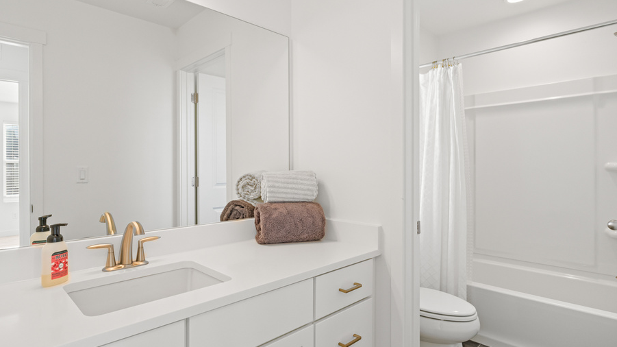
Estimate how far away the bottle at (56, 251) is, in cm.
99.5
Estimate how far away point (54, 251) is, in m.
0.965
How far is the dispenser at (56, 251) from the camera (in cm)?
99.5
